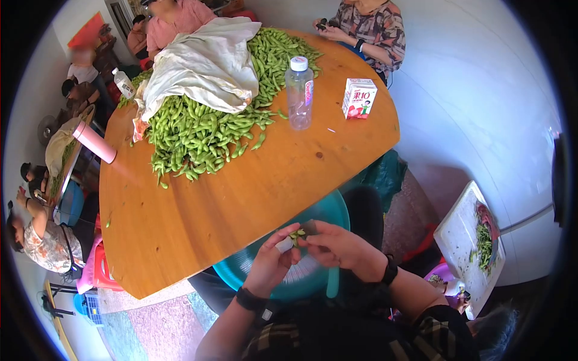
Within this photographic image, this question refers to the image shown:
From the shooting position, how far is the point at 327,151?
0.417m

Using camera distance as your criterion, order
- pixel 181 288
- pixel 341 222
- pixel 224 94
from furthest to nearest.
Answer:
pixel 181 288 > pixel 341 222 > pixel 224 94

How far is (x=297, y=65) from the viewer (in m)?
0.290

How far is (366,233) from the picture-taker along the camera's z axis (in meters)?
0.464

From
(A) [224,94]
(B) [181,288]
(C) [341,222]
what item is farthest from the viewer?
(B) [181,288]

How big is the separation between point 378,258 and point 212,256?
31.8 cm

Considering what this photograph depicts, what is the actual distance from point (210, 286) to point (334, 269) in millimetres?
356

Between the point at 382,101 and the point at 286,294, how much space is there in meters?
0.626

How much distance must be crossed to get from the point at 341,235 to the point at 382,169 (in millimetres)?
962

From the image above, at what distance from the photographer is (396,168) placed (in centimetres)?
113.1

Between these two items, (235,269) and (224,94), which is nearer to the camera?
(224,94)

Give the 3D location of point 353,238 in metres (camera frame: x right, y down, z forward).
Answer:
(0.118, 0.102, 0.296)

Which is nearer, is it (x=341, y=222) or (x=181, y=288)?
(x=341, y=222)

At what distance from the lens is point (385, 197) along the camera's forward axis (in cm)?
107.7

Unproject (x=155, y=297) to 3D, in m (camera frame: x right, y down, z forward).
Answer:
(-0.929, 0.842, 0.872)

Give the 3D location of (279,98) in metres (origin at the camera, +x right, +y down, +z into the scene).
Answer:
(-0.018, -0.237, 0.503)

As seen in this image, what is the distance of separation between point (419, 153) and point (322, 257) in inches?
51.47

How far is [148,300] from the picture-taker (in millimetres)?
846

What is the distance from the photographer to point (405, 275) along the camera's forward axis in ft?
0.839

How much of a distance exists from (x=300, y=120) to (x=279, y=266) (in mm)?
346

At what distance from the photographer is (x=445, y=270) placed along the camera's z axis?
2.027 ft

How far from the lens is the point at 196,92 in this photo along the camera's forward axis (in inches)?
15.09

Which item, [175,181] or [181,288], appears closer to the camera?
[175,181]
